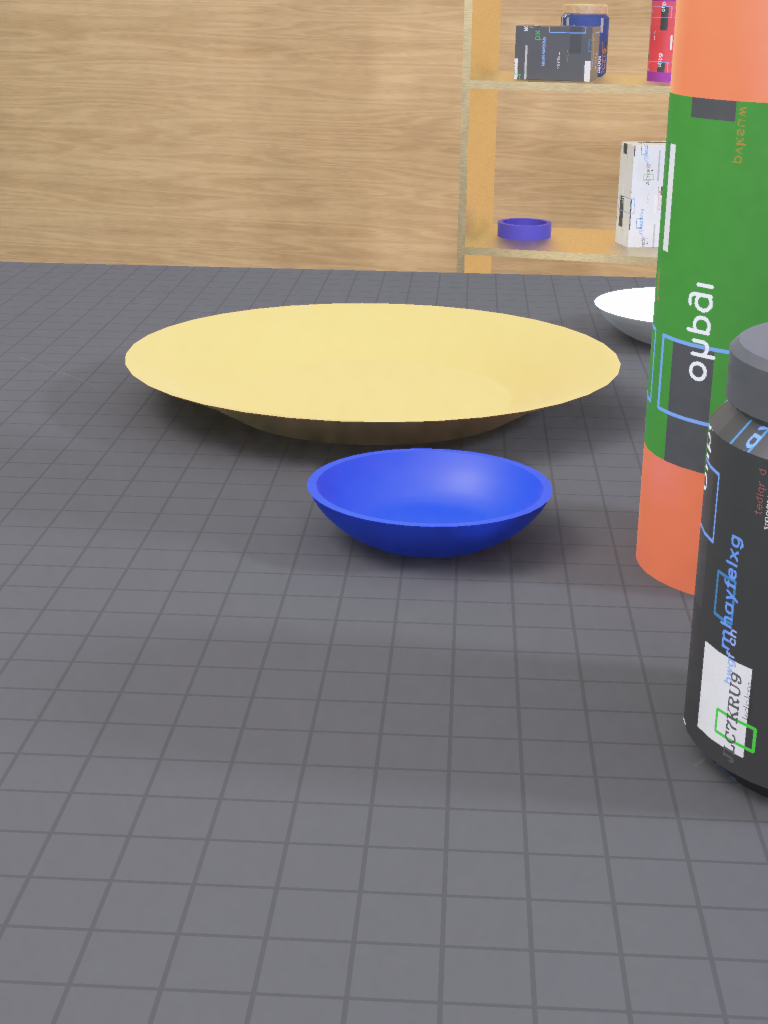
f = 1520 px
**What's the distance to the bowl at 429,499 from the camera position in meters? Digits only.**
0.546

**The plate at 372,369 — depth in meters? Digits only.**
0.727

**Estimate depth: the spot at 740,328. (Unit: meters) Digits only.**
0.445

